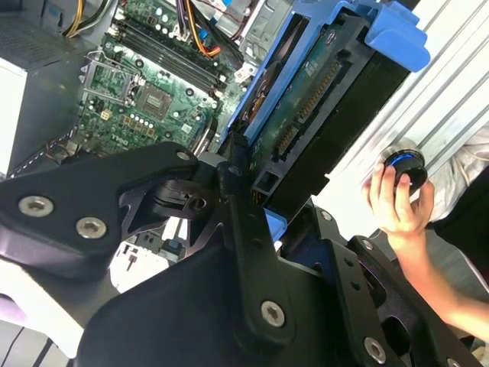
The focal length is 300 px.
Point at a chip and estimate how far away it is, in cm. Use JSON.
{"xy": [153, 101], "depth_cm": 42.9}
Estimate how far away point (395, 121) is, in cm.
45.7
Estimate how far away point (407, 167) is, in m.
0.443
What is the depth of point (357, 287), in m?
0.086
